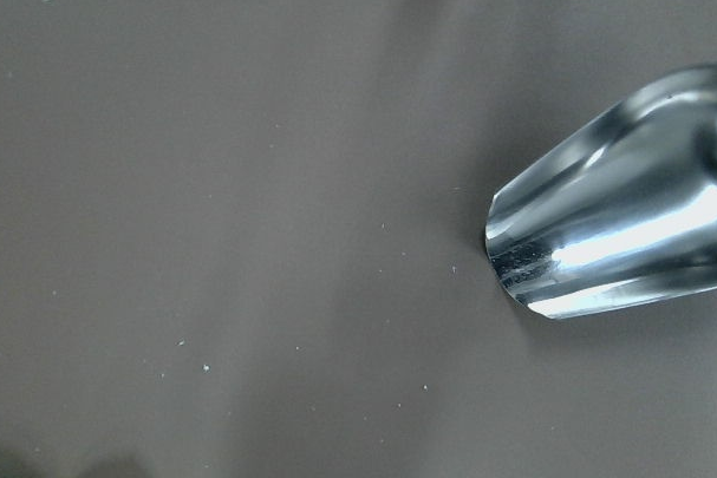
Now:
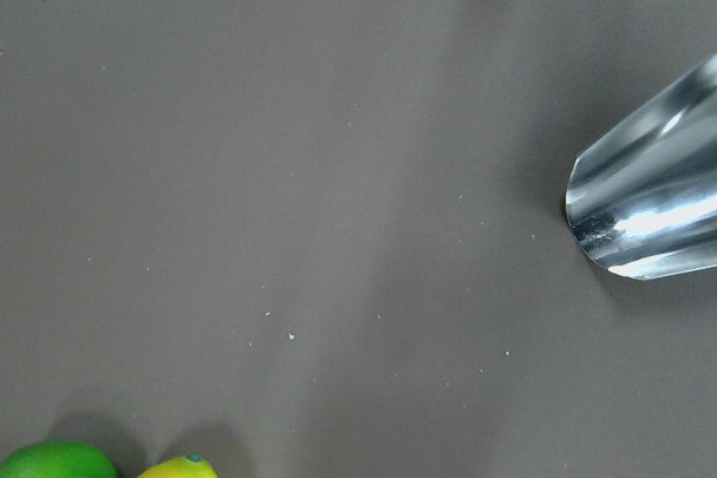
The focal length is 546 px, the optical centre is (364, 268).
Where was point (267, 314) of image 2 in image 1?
[181, 344]
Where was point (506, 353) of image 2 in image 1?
[424, 388]
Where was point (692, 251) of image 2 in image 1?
[606, 291]
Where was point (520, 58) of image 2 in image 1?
[445, 86]
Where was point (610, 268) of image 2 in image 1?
[527, 305]
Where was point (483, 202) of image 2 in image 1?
[405, 233]
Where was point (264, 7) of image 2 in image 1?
[184, 18]
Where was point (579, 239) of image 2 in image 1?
[498, 273]
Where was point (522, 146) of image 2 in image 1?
[446, 177]
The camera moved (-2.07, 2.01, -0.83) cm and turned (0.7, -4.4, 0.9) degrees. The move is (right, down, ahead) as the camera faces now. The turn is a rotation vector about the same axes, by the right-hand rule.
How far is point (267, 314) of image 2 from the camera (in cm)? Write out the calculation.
In image 1: (181, 344)
Lens distortion: small
Corrected for the turn = (181, 344) rotated by (-0.7, 4.4, -0.9) degrees = (228, 352)
Parallax in x = 228 - 267 = -39 px
Pixels from centre = 228 - 364 = -136 px
Depth = (focal length × move right - pixels from centre × move ahead) / parallax = (546 × (-2.07) - (-136) × (-0.83)) / (-39) = (-1130.22 - 112.88) / (-39) = -1243.1 / (-39) = 31.9 cm
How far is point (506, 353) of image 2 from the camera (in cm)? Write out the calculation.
In image 1: (424, 388)
Lens distortion: small
Corrected for the turn = (424, 388) rotated by (-0.7, 4.4, -0.9) degrees = (469, 395)
Parallax in y = 395 - 353 = 42 px
Pixels from centre = 395 - 268 = 127 px
Depth = (focal length × move down - pixels from centre × move ahead) / parallax = (546 × 2.01 - 127 × (-0.83)) / 42 = (1097.46 - (-105.41)) / 42 = 1202.87 / 42 = 28.6 cm
